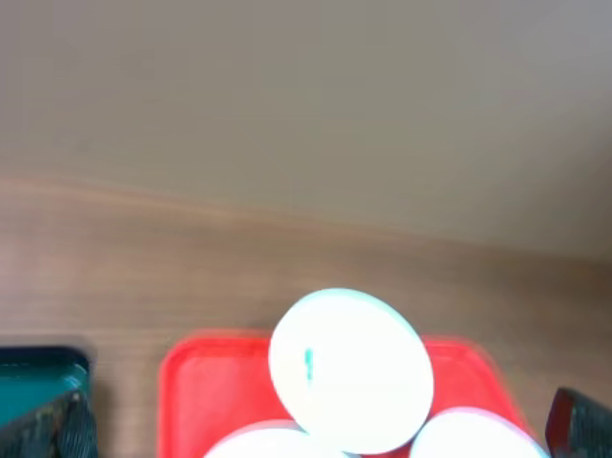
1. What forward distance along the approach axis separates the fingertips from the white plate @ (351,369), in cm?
Approximately 33.3 centimeters
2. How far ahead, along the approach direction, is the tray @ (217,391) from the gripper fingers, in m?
Approximately 0.271 meters
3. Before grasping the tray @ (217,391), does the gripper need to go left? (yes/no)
Yes
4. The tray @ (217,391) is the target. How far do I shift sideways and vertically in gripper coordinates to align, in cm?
10.3 centimeters to the left and 24.9 centimeters down
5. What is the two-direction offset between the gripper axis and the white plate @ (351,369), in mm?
33 millimeters to the right and 273 millimeters down
